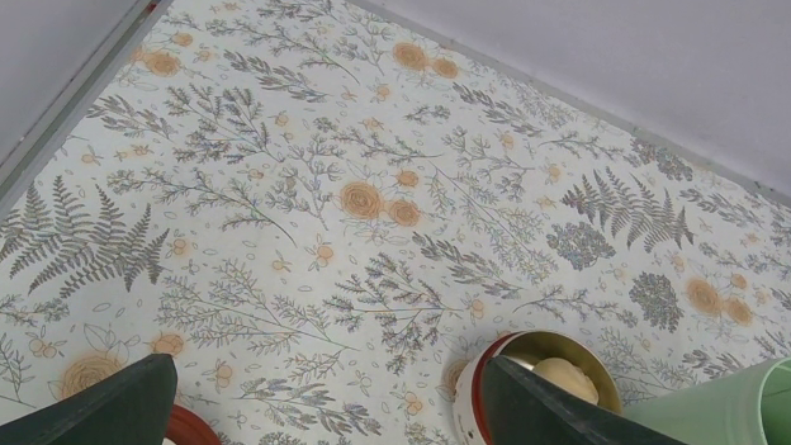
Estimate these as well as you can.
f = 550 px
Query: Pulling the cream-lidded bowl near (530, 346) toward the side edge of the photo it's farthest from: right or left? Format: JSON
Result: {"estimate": "left"}
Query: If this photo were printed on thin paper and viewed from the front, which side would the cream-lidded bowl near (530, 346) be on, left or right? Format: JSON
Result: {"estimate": "right"}
